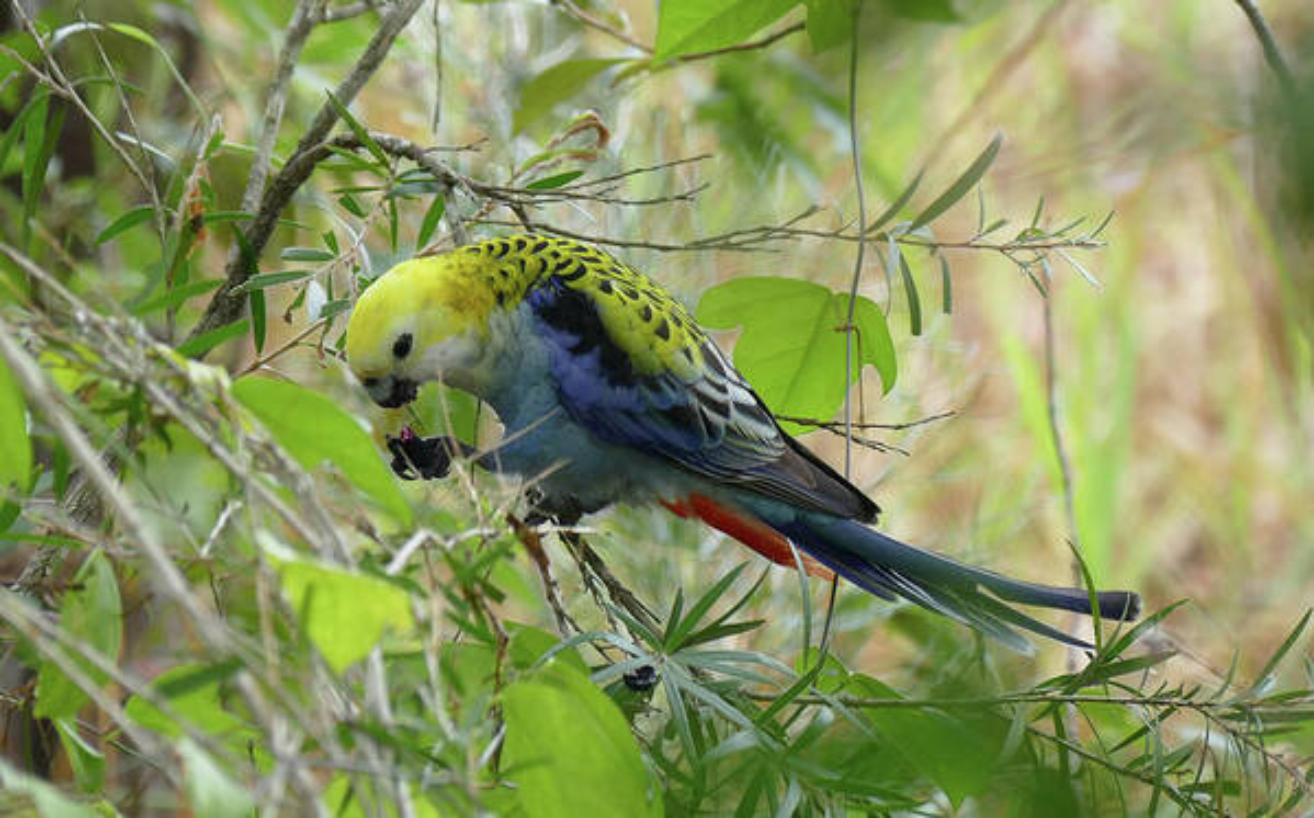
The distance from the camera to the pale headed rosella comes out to 65.6 centimetres.
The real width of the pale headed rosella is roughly 7.6 centimetres.
